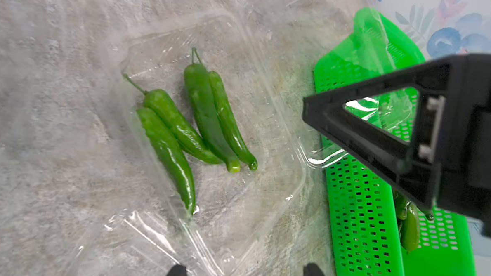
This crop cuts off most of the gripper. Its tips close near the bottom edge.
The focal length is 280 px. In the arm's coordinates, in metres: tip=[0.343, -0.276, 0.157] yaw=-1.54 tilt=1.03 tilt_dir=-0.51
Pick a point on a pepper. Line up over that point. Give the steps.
Pepper: pixel (168, 150)
Going straight down, the gripper lands at: (116, 251)
Error right in the image ≈ 0.020 m
Error up in the image ≈ 0.065 m
Image right, in the arm's axes = (cos(yaw), sin(yaw)) = (cos(-1.54), sin(-1.54)) = (0.031, -1.000)
Image up, in the arm's axes = (-sin(yaw), cos(yaw)) = (1.000, 0.031)
Move = error right * image right + error up * image up = 0.020 * (0.031, -1.000) + 0.065 * (1.000, 0.031) = (0.066, -0.018) m
New position = tip + move = (0.343, -0.276) + (0.066, -0.018) = (0.409, -0.294) m
Distance to move = sqrt(0.066^2 + (-0.018)^2) = 0.068 m
Lined up before moving (within 0.02 m)? 0.068 >= 0.02, so no
